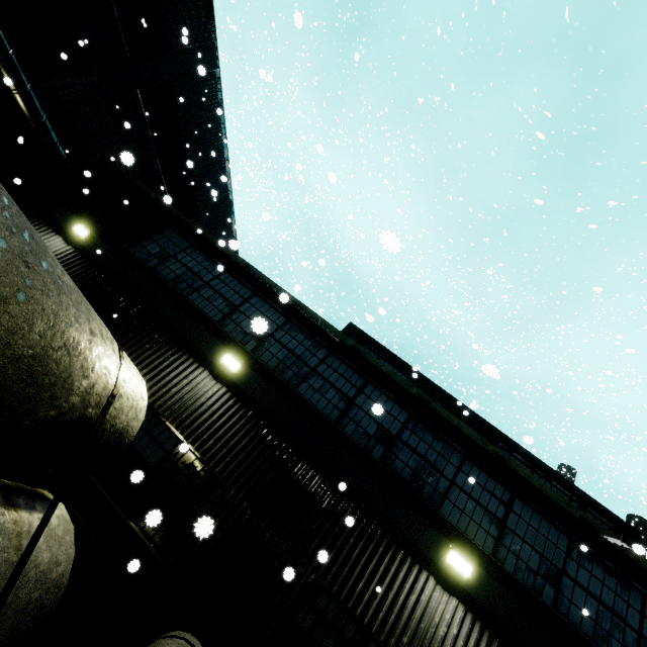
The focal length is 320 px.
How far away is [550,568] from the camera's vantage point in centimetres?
627

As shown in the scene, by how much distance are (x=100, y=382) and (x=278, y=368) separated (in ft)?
14.3

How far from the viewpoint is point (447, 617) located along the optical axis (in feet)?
18.1

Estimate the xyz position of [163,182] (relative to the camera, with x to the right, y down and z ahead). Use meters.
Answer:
(-8.18, -7.20, 16.52)

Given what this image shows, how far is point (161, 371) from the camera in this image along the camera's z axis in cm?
724

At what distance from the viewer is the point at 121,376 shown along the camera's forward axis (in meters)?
4.25

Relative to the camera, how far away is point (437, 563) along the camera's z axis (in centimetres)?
593

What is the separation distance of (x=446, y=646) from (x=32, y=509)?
6.40m

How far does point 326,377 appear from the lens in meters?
7.89

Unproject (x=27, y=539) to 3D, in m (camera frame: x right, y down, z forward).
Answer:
(-3.04, 2.22, 3.33)

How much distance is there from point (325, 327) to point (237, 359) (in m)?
2.35

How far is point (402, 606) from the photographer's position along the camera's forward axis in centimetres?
552

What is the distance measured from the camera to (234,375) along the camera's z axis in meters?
7.43

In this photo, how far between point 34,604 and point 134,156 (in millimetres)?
16382

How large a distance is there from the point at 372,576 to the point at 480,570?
6.75 feet

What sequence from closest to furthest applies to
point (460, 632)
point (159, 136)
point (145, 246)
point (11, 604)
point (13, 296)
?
point (13, 296)
point (11, 604)
point (460, 632)
point (145, 246)
point (159, 136)

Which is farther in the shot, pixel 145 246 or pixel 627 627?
pixel 145 246

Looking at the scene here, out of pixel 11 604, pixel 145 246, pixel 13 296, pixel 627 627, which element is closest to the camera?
pixel 13 296

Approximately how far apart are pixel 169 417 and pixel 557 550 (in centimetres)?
830

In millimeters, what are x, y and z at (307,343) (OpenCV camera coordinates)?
(-405, 509, 8359)

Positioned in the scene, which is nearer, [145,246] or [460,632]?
[460,632]

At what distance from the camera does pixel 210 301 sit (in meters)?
8.66

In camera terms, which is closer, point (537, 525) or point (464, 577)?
point (464, 577)
